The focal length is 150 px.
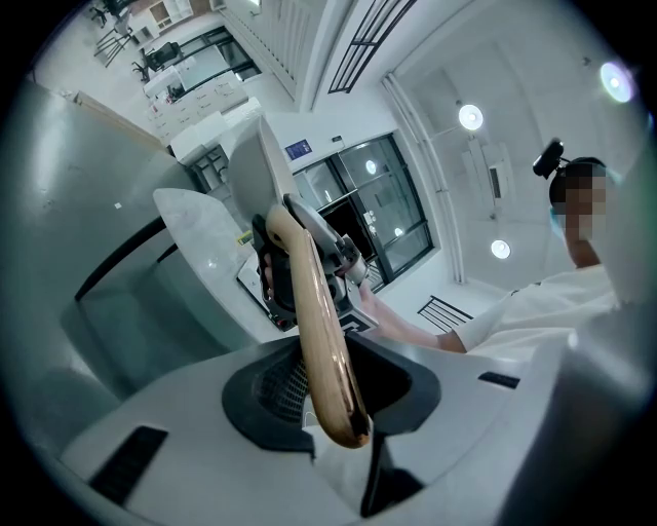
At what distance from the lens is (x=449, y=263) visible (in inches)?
150.32

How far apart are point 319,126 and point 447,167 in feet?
9.825

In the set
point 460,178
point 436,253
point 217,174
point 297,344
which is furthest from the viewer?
point 436,253

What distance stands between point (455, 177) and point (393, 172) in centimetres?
148.9

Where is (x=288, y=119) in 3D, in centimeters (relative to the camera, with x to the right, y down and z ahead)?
(-73.2, -263.3, 221.1)

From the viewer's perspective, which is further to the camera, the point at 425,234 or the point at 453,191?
the point at 425,234

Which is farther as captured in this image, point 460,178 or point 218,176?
point 460,178

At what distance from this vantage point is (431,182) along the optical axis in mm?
3182

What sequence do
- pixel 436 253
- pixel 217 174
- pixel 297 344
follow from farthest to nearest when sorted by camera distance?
pixel 436 253 → pixel 217 174 → pixel 297 344

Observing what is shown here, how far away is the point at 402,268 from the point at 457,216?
78.00 inches

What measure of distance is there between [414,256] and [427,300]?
4.250 ft

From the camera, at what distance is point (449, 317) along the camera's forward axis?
10.956 feet

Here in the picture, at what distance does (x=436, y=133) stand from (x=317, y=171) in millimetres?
2898

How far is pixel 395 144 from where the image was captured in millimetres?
3107

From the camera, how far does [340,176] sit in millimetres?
2909

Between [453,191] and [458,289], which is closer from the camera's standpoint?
[453,191]

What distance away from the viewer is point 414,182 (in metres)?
3.386

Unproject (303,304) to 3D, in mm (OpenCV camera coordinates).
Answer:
(-17, 28, 100)

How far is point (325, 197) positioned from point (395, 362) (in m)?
3.226

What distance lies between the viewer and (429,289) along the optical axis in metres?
3.742

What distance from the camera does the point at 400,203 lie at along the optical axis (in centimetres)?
346.8

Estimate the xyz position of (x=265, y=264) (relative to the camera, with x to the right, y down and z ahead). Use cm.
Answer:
(-6.9, 0.3, 16.2)

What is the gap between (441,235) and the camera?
355.8 centimetres
